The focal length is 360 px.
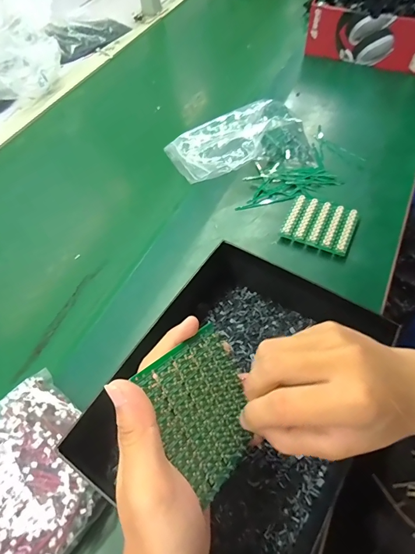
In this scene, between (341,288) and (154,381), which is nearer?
(154,381)

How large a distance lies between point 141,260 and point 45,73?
0.536 meters

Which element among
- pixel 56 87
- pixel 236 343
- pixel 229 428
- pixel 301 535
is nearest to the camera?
pixel 229 428

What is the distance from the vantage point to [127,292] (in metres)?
0.442

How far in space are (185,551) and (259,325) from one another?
21.9cm

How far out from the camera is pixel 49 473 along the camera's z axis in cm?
29.4

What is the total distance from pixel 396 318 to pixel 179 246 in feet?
1.892

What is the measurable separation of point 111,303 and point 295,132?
1.301ft

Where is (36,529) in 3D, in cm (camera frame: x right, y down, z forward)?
(-13.0, 19.2, 27.2)

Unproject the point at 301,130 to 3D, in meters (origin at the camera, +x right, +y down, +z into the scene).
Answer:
(0.150, -0.235, 0.576)

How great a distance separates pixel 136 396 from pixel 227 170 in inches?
15.49

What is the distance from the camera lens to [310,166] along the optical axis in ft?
1.832

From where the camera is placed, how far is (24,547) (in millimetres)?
271

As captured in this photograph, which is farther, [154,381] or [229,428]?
[229,428]

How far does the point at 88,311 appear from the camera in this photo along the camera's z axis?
1.432 feet

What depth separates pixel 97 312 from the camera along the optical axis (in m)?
0.434

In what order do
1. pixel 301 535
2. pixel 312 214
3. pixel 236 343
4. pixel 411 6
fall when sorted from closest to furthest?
pixel 301 535 < pixel 236 343 < pixel 312 214 < pixel 411 6

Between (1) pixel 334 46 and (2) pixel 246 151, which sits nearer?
(2) pixel 246 151

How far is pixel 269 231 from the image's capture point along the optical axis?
48.2 centimetres

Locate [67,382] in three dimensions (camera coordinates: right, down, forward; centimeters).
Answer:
(-14.6, 11.0, 37.4)

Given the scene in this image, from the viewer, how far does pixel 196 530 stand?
0.176 m

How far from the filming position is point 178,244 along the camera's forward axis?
1.595 feet

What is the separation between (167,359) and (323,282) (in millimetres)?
280
